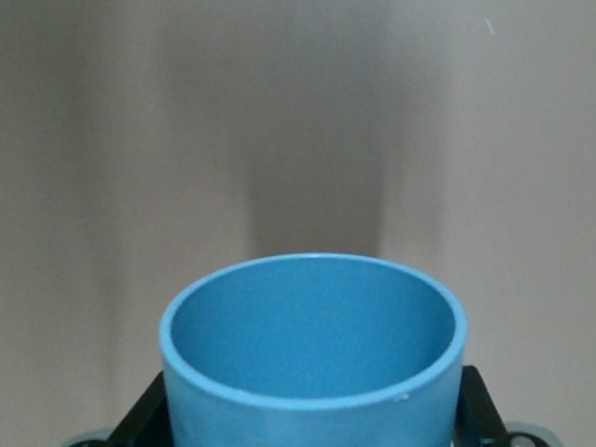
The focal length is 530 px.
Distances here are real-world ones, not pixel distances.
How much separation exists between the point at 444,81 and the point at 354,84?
4.8 cm

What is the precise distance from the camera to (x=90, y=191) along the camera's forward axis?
0.29 m

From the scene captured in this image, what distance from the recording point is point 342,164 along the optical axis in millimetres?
274

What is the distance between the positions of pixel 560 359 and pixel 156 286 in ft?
0.72

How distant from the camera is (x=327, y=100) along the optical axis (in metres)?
0.27

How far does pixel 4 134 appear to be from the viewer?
291 millimetres

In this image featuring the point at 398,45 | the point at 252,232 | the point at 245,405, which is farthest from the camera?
the point at 252,232

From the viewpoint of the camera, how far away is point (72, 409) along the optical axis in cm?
29.6

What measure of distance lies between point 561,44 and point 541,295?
0.14 meters

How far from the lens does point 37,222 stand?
293 millimetres

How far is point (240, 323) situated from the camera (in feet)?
0.58

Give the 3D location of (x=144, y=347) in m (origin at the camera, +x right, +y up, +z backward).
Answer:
(-0.080, -0.065, -0.288)

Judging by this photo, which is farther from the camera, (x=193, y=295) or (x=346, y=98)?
(x=346, y=98)

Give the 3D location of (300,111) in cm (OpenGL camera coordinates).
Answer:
(0.2, 5.8, -27.2)

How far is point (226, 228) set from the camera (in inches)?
11.18

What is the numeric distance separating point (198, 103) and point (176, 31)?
1.49 inches

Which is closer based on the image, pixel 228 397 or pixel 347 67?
pixel 228 397

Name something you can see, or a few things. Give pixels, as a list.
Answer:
- cup (313, 396)
